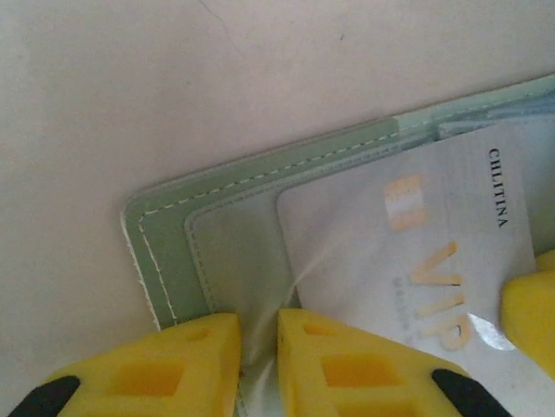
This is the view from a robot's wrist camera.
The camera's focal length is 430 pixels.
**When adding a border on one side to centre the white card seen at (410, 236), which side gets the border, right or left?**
right

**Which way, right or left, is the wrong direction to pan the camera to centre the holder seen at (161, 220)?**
right

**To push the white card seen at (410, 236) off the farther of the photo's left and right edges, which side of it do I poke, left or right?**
right

